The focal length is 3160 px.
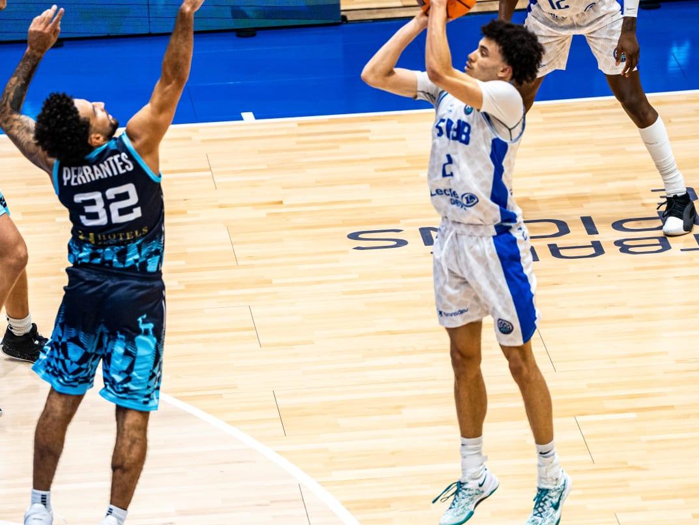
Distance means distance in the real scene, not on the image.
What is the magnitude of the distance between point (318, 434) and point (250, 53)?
10.5m

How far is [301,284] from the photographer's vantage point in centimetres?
1606

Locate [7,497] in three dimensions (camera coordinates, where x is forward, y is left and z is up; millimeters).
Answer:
(12704, 1375, -945)

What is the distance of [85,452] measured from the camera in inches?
524

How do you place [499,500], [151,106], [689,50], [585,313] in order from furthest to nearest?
[689,50] > [585,313] > [499,500] > [151,106]

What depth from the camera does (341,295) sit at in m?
15.8

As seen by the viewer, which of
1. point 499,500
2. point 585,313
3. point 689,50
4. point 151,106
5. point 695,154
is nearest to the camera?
point 151,106

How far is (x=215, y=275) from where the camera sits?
16.3 metres

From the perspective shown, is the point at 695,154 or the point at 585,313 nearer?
the point at 585,313

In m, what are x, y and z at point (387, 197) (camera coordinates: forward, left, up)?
(17.96, -0.21, 0.37)

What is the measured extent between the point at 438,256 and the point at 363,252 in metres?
5.51

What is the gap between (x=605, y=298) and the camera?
15.5 m

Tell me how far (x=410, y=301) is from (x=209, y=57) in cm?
804

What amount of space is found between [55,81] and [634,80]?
6.52m

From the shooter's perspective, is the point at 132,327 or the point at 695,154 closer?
the point at 132,327

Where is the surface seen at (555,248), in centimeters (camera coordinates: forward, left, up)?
(1667, -109, 8)

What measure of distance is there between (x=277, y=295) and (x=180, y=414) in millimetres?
2153

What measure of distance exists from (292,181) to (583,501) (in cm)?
659

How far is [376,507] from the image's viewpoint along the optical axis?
12.3 metres

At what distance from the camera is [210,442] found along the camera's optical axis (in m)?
13.3

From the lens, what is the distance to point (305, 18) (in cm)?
2455

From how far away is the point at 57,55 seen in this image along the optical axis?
76.6ft

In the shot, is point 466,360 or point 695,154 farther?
point 695,154
